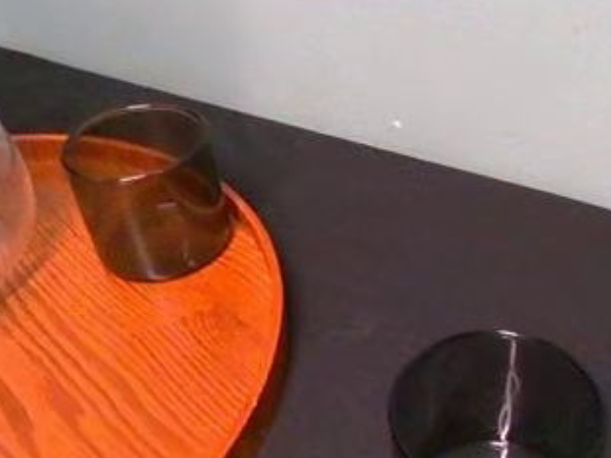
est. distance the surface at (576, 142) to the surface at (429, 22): 100 mm.
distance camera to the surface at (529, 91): 397 mm.
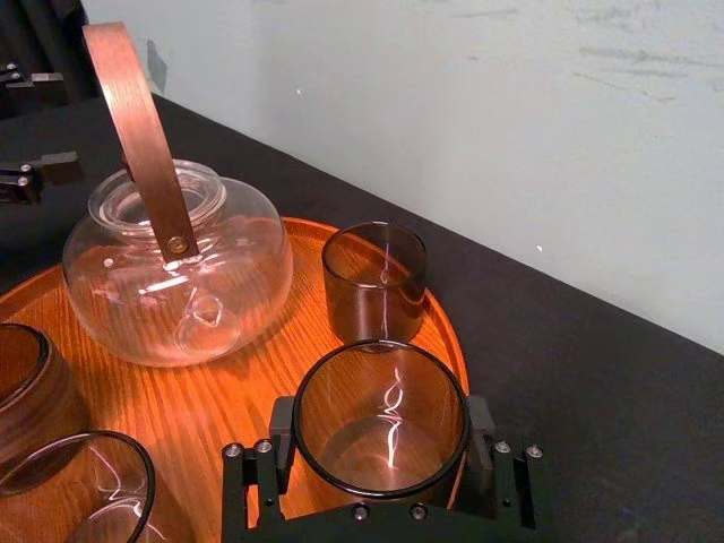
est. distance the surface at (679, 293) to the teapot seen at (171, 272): 328 mm.
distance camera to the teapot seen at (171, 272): 246 mm.
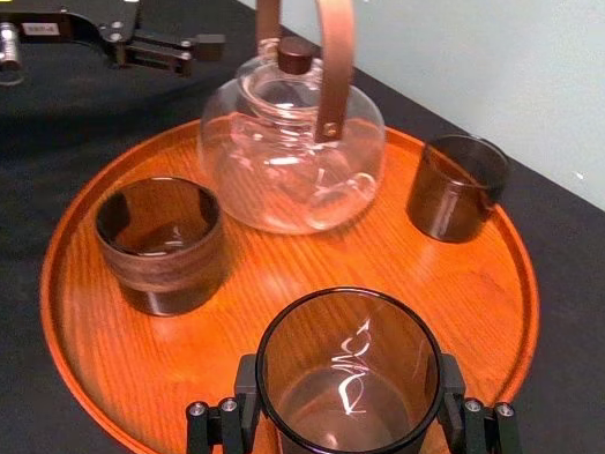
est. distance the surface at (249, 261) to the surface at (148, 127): 202 mm.
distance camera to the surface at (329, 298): 185 mm.
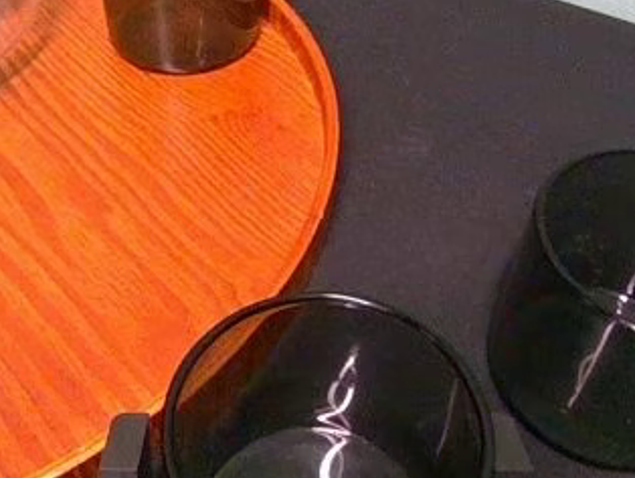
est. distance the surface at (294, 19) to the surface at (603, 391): 203 mm.
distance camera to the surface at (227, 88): 323 mm.
